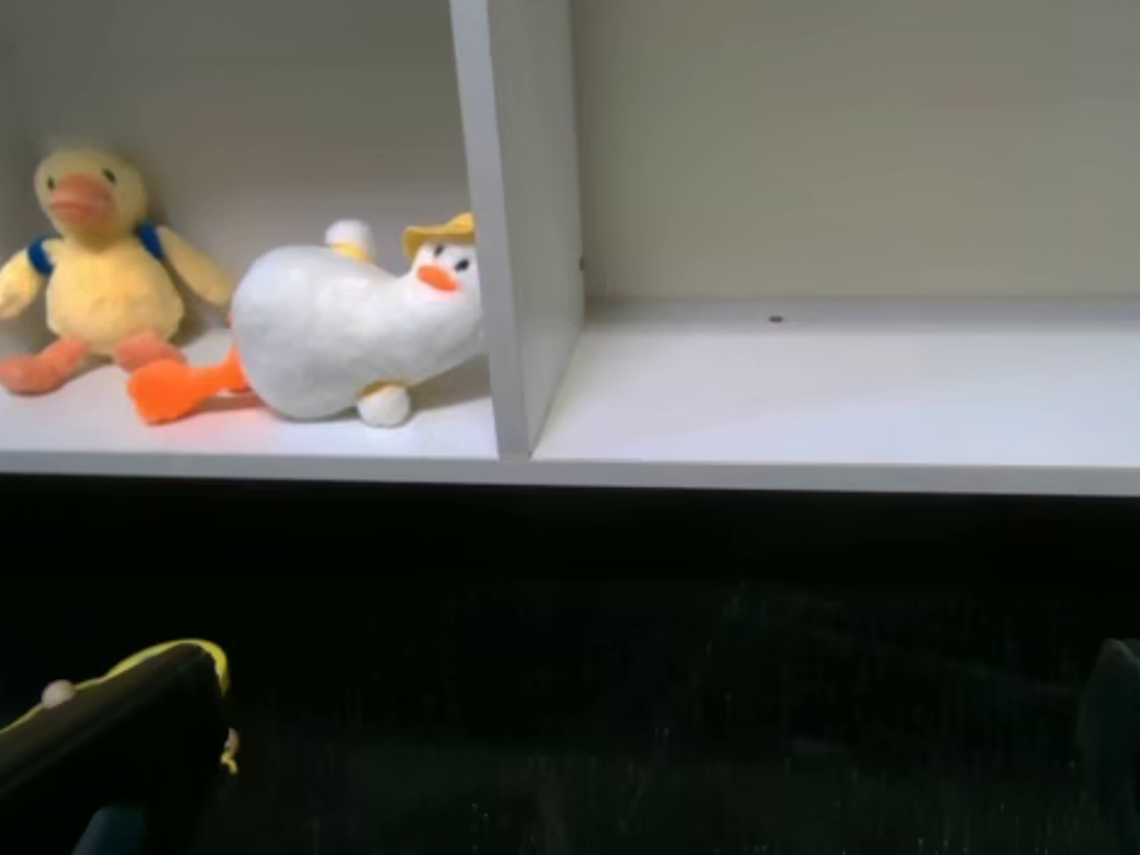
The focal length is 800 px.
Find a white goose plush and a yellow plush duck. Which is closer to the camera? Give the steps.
White goose plush: pixel (349, 330), depth ~ 33.2 cm
Yellow plush duck: pixel (115, 308), depth ~ 41.7 cm
Compare the depths: 33.2 < 41.7
Answer: white goose plush
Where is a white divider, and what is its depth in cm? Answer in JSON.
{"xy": [505, 113], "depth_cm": 28.0}
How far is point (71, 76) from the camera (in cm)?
43.6
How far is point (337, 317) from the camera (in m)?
0.331
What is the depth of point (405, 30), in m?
0.418
